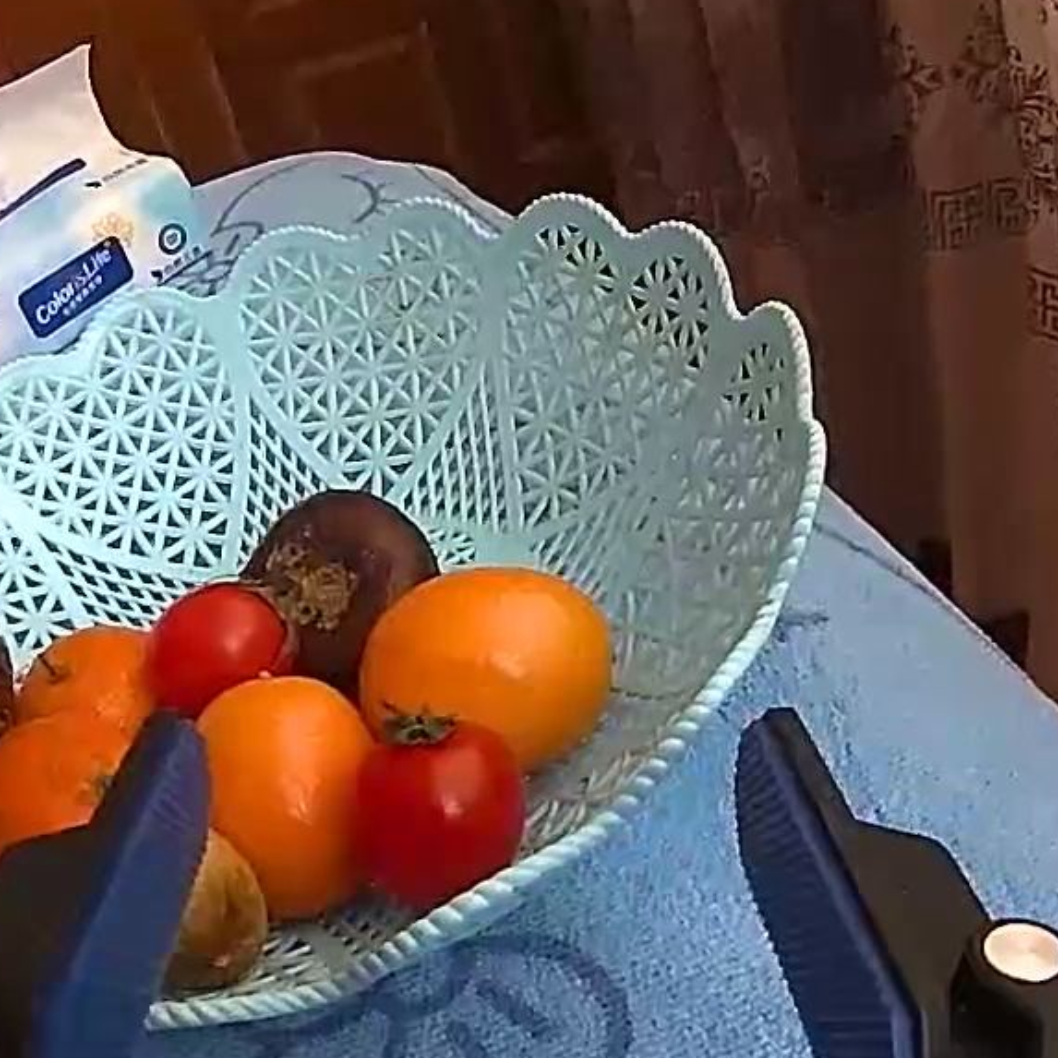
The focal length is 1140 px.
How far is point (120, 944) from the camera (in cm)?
8.7
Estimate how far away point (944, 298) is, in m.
0.854
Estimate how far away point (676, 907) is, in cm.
16.9
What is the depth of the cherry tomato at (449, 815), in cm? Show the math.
Real size ≈ 2.5 cm
Opposite edges: (355, 822), (523, 811)
Size in the image = √((523 − 355)² + (822 − 811)²) = 168 px
Depth = focal length × real size / size in the image = 1140 × 2.5 / 168 = 17.0 cm
